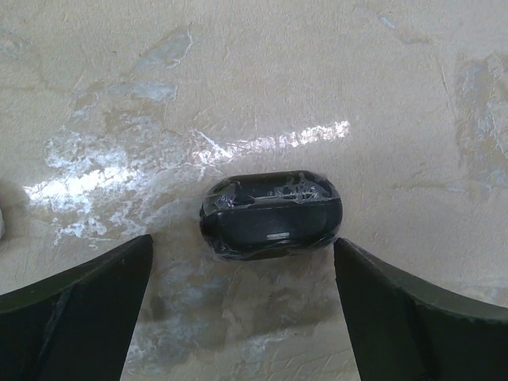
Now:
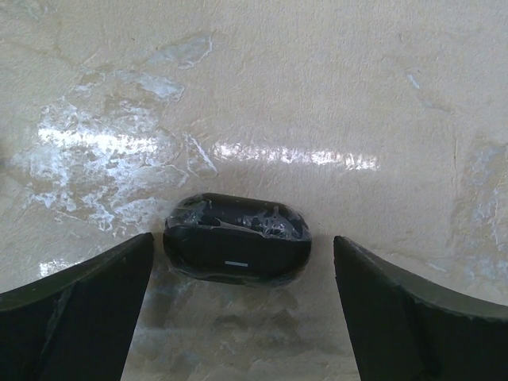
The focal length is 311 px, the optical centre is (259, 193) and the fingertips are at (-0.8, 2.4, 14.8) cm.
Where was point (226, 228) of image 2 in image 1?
[261, 203]
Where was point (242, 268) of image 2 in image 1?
[284, 238]
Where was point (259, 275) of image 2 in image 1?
[302, 241]
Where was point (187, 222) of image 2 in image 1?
[223, 207]
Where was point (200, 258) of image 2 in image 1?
[244, 238]
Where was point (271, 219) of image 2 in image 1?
[300, 185]
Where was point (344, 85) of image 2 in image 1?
[326, 43]
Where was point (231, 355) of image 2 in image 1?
[293, 326]
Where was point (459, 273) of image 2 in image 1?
[477, 189]
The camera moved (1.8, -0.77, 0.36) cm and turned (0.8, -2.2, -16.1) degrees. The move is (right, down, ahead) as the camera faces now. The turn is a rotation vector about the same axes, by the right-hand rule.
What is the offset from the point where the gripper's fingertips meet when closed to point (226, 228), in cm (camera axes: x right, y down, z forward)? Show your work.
In image 1: (261, 203)
Lens distortion: small
Corrected for the turn = (261, 203) rotated by (-0.8, 2.2, 16.1) degrees = (269, 209)
Parallax in x = 269 − 226 = 43 px
Pixels from centre = 269 − 259 = 10 px
Depth = (focal length × move right − pixels from centre × move ahead) / parallax = (311 × 1.8 − 10 × 0.36) / 43 = (559.8 − 3.6) / 43 = 556.2 / 43 = 12.9 cm
Right of the camera = (x − centre x) × depth / focal length = (226 − 259) × 12.9 / 311 = -1.4 cm
Down from the camera = (y − centre y) × depth / focal length = (228 − 193) × 12.9 / 311 = 1.5 cm
From the fingertips = (right, down, depth) − fingertips = (-1.4, 1.5, 12.9) − (-0.8, 2.4, 14.8) = (-0.6, -0.9, -1.9) cm
Between the fingers? no
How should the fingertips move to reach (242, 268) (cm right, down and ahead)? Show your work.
In image 1: (284, 238)
Lens distortion: small
Corrected for the turn = (284, 238) rotated by (-0.8, 2.2, 16.1) degrees = (282, 249)
Parallax in x = 282 − 242 = 40 px
Pixels from centre = 282 − 259 = 23 px
Depth = (focal length × move right − pixels from centre × move ahead) / parallax = (311 × 1.8 − 23 × 0.36) / 40 = (559.8 − 8.28) / 40 = 551.52 / 40 = 13.8 cm
Right of the camera = (x − centre x) × depth / focal length = (242 − 259) × 13.8 / 311 = -0.8 cm
Down from the camera = (y − centre y) × depth / focal length = (268 − 193) × 13.8 / 311 = 3.3 cm
From the fingertips = (right, down, depth) − fingertips = (-0.8, 3.3, 13.8) − (-0.8, 2.4, 14.8) = (0.0, 0.9, -1.0) cm
Between the fingers? yes
